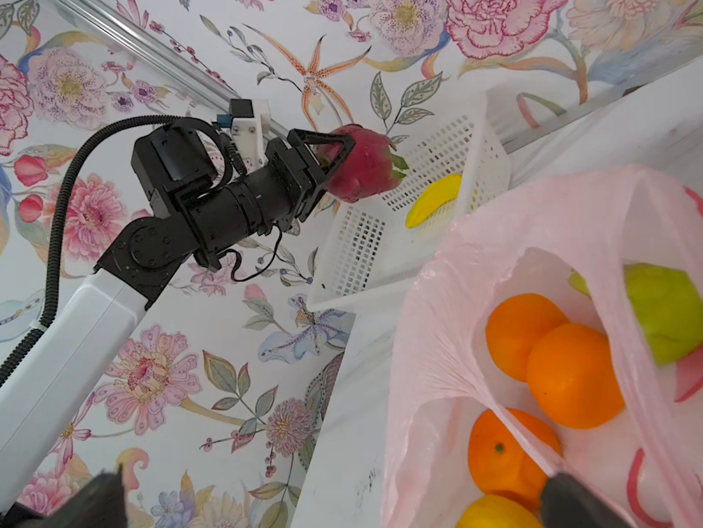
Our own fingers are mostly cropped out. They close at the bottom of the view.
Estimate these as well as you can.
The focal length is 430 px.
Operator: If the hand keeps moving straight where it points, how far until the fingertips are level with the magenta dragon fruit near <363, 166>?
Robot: 437 millimetres
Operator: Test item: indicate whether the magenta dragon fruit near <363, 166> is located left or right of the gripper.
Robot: Right
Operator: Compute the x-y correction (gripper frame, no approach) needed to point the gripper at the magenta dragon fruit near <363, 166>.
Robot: 36 millimetres right / 49 millimetres down
